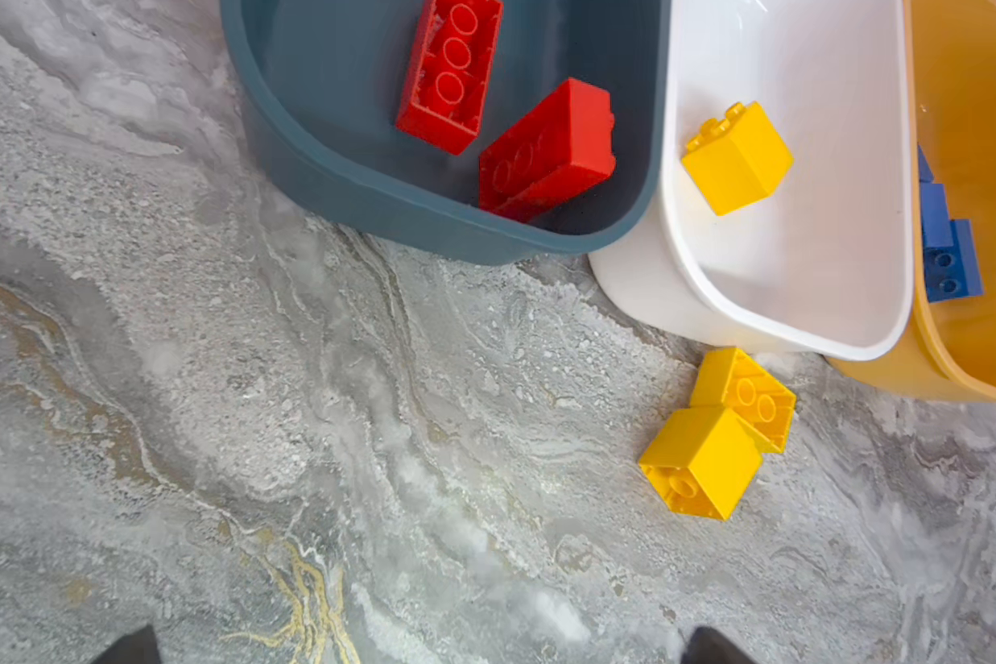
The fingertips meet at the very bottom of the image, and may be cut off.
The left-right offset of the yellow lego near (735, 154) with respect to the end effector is 166 millimetres right.
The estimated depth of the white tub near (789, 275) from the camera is 315 millimetres.
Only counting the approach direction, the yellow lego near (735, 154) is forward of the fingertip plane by 229 millimetres.
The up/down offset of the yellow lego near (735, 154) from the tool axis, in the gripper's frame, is 46 millimetres up.
